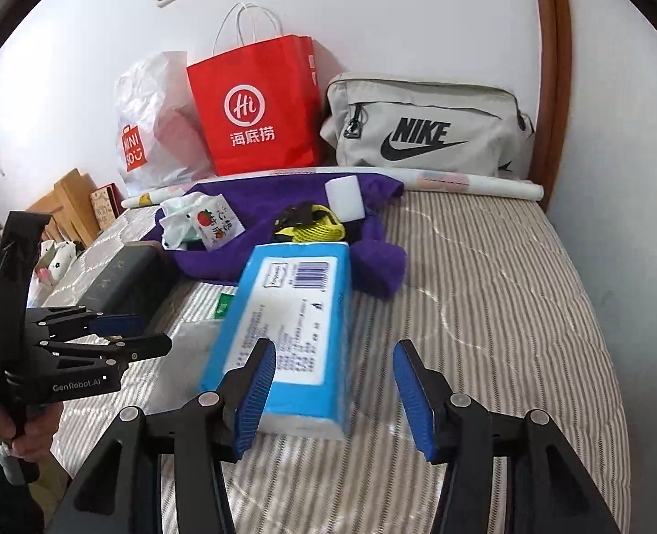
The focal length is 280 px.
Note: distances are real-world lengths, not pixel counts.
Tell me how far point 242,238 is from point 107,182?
2.747ft

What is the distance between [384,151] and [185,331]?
15.23 inches

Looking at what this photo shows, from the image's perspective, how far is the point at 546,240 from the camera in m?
0.308

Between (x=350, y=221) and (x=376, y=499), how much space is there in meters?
0.269

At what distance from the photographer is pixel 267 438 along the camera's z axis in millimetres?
177

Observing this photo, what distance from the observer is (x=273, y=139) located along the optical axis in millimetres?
481

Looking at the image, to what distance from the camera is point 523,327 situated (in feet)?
0.715

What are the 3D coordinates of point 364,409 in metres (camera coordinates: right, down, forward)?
(0.027, 0.106, 0.189)

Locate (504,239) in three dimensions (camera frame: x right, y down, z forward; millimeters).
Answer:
(233, -38, 317)

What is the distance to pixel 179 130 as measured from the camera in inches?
19.00

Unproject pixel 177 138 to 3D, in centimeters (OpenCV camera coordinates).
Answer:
(-31.8, -27.1, 48.3)

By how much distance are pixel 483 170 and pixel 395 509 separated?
0.465 metres

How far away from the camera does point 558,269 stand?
0.864ft

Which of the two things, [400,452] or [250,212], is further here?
[250,212]

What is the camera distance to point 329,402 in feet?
0.468

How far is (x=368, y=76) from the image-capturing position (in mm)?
383

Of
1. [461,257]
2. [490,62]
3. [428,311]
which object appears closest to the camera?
[428,311]

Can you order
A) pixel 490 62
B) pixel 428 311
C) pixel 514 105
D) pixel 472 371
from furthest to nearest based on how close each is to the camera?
pixel 490 62 > pixel 514 105 > pixel 428 311 > pixel 472 371

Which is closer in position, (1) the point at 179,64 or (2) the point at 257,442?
(2) the point at 257,442

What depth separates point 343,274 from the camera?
0.721ft

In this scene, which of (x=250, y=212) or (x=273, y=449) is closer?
(x=273, y=449)

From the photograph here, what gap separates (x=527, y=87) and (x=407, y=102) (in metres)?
0.308

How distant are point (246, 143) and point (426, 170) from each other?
33.9 centimetres
